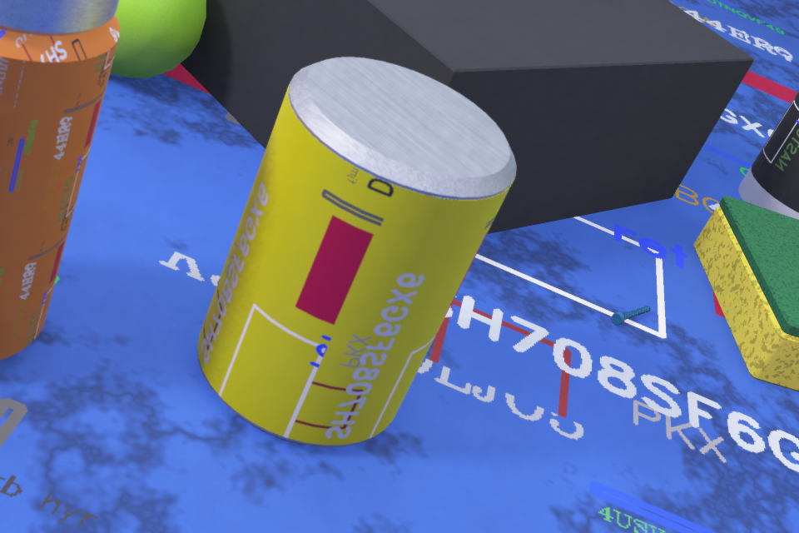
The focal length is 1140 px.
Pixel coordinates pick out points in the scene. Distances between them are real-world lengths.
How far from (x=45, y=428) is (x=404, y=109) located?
5.68 inches

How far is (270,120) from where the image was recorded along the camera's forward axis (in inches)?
20.32

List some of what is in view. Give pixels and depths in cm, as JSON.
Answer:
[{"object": "bolt", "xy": [622, 317], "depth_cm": 51.0}]

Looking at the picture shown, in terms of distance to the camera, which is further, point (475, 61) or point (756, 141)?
point (756, 141)

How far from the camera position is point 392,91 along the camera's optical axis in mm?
353

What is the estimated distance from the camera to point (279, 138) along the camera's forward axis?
336mm

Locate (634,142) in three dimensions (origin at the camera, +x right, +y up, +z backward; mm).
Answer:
(118, 62, -573)

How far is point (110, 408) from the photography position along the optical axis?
35.6cm

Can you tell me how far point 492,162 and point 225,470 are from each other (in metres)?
0.125

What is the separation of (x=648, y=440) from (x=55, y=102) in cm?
26.7

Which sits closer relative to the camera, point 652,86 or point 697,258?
point 652,86

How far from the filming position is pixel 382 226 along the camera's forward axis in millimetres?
323

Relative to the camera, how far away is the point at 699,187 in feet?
2.225

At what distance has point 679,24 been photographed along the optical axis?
1.970 ft

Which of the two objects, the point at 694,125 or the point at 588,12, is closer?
the point at 588,12

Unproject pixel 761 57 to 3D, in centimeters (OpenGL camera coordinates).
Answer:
(30.5, 17.6, -95.8)

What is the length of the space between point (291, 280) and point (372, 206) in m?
0.038

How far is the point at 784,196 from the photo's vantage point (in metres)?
0.664
